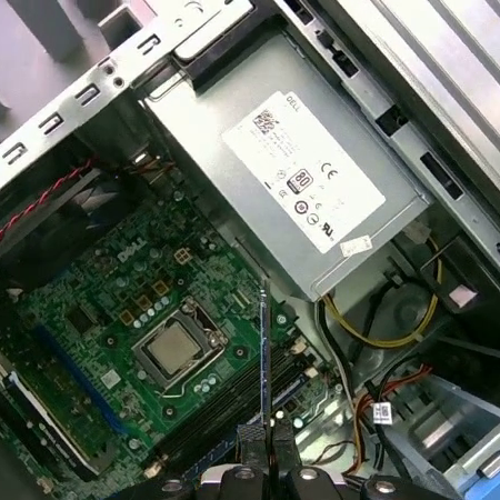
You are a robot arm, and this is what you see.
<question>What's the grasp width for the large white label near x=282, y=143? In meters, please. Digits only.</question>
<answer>0.042</answer>
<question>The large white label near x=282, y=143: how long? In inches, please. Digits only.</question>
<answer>3.0</answer>
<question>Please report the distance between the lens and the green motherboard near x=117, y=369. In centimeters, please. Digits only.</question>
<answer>35.8</answer>
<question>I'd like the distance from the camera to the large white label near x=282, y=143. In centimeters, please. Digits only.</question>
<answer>22.1</answer>
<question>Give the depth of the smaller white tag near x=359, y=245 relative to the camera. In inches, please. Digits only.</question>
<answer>8.7</answer>
